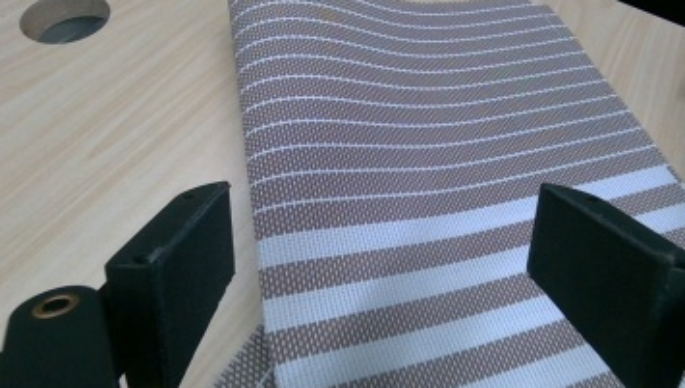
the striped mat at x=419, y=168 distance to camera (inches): 8
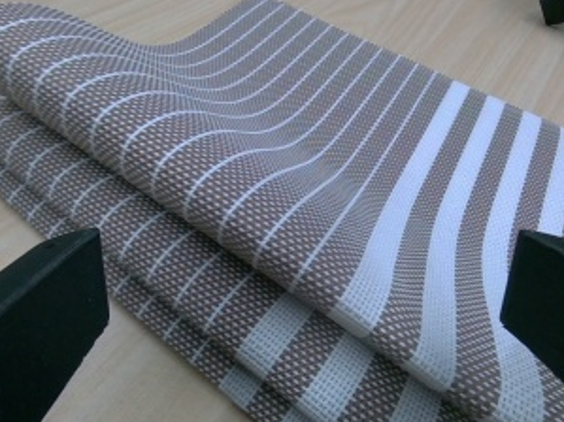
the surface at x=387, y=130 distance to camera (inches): 9
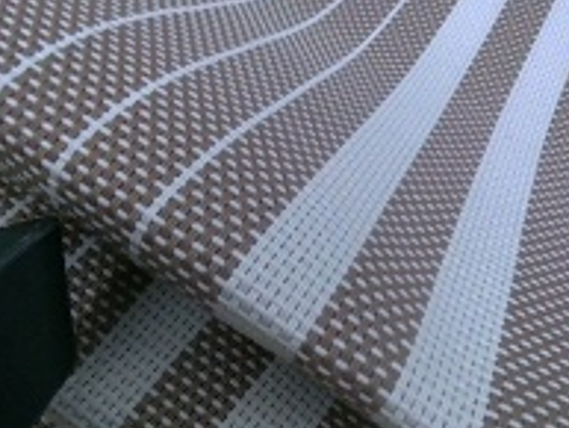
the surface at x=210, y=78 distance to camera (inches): 4
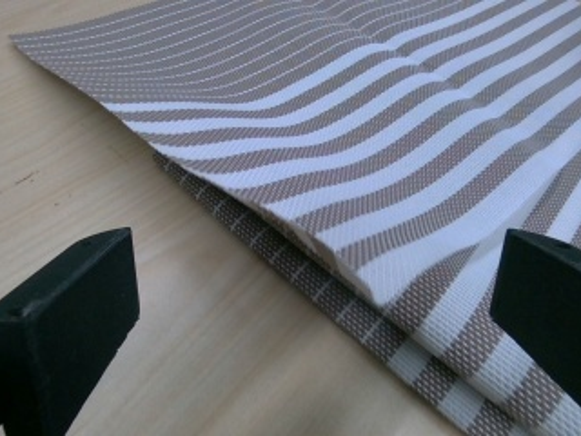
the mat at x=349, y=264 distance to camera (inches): 6
